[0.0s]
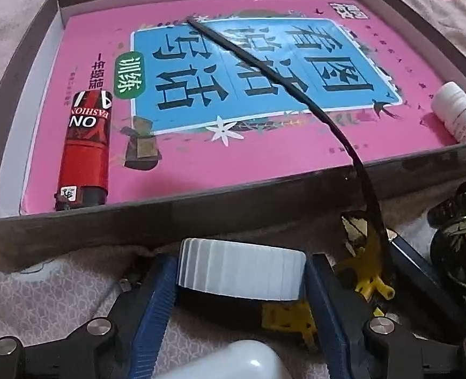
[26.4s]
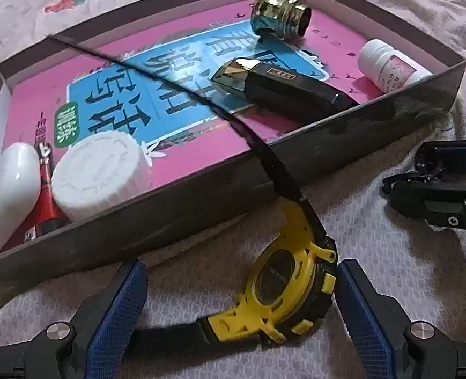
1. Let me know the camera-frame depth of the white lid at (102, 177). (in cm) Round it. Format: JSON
{"value_cm": 14}
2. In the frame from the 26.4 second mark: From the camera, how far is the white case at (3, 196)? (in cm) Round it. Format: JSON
{"value_cm": 13}
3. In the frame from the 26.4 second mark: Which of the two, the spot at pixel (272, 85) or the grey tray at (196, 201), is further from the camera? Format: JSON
{"value": "spot at pixel (272, 85)"}
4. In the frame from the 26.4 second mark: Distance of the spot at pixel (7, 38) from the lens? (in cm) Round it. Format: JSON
{"value_cm": 35}
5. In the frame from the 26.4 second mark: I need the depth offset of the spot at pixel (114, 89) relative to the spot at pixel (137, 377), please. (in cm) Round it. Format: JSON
{"value_cm": 11}
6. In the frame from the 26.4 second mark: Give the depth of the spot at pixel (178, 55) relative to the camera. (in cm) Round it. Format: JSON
{"value_cm": 24}
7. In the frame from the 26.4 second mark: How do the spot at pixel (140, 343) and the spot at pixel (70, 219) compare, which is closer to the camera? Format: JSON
{"value": "spot at pixel (140, 343)"}
